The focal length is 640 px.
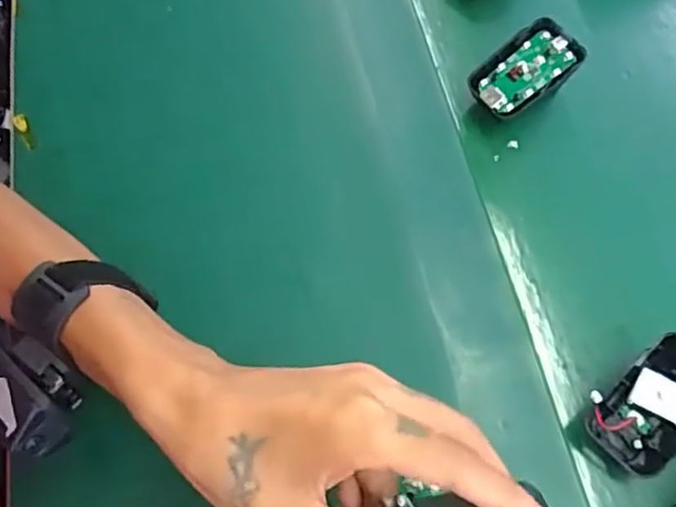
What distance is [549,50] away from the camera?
0.424 m

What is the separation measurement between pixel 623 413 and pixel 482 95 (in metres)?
0.213

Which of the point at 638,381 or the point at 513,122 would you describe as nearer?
the point at 638,381

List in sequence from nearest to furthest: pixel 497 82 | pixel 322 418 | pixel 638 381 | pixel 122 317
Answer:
pixel 322 418, pixel 122 317, pixel 638 381, pixel 497 82

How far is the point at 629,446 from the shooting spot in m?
0.348

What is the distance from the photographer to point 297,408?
244mm

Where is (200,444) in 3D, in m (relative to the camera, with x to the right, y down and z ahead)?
(-0.055, 0.076, 0.253)

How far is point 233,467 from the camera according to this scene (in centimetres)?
24.8

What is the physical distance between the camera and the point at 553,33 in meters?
0.431

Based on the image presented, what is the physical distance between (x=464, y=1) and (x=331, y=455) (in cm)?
38.5

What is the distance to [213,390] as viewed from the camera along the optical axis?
261 millimetres

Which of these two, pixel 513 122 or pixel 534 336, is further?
pixel 513 122

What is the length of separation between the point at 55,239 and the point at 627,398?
0.313 m

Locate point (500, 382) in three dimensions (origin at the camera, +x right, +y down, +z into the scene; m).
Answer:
(0.089, 0.071, 0.357)

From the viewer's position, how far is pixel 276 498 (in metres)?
0.248

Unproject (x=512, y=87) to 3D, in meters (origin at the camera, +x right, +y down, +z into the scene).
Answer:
(0.116, -0.111, 0.428)

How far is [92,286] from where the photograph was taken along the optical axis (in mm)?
298

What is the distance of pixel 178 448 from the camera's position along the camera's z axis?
0.849 ft

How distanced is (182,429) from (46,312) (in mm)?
93

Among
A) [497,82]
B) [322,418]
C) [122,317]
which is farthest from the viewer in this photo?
[497,82]

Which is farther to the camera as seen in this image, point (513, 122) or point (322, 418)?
point (513, 122)

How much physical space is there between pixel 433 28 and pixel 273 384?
1.067 feet

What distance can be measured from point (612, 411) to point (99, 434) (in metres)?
0.285
